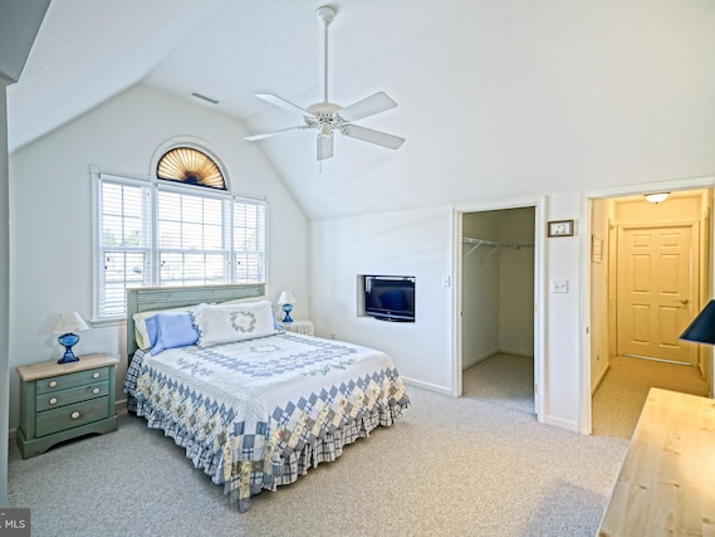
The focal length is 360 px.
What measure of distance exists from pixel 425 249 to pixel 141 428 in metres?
3.43

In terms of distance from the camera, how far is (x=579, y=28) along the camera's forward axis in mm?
2360

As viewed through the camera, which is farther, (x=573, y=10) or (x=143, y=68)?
(x=143, y=68)

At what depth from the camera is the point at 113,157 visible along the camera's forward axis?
3552 millimetres

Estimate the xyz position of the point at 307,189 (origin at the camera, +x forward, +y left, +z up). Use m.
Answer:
(5.03, 0.70, 1.10)

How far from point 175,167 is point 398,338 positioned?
3357 millimetres

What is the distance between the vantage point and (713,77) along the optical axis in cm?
235

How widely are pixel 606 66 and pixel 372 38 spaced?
5.31ft

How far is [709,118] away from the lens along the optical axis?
2.54 meters

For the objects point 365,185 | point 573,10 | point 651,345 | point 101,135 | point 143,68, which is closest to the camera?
point 573,10

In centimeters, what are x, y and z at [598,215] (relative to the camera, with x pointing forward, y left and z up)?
(440, -284, 62)

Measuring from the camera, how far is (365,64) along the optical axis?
3.08m

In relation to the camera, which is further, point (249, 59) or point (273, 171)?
point (273, 171)

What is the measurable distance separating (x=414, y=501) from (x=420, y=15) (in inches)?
126

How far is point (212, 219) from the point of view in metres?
4.41

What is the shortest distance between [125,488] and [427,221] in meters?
3.71

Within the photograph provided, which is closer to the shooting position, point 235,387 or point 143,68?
point 235,387

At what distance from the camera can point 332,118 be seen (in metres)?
2.37

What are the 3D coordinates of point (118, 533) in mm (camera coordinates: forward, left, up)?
(1958, 1314, -1458)

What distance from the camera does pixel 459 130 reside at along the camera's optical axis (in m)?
3.36

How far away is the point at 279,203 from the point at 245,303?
1.69 meters

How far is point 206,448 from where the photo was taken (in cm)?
242

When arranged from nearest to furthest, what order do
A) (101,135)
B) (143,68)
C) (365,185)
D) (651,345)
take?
(143,68), (101,135), (365,185), (651,345)
